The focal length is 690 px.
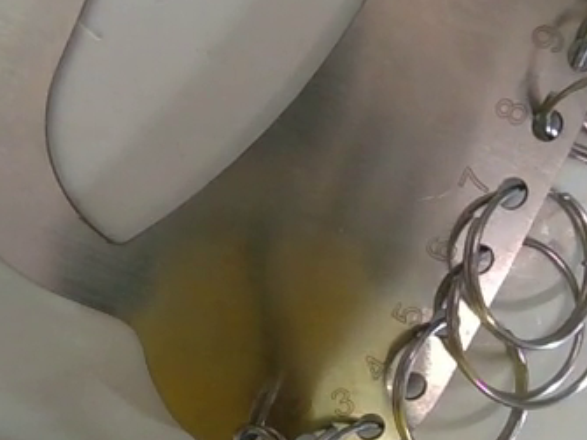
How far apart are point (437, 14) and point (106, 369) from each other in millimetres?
66

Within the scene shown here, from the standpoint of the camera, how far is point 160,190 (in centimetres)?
9.1

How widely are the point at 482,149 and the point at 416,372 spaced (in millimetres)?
33

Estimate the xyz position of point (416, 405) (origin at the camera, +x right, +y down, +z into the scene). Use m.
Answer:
(0.018, 0.028, 0.103)

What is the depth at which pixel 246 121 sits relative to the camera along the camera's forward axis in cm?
9.0

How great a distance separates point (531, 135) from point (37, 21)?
0.07 meters

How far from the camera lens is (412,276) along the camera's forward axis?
9.8cm

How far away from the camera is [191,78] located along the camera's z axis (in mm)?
88

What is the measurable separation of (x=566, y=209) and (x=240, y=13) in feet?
0.17

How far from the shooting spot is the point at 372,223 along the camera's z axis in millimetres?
95

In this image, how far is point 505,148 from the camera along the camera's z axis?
0.10 meters

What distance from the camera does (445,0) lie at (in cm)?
9.0

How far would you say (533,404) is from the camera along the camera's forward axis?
104 mm

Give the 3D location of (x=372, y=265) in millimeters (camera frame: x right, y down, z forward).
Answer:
(11, 6, 97)

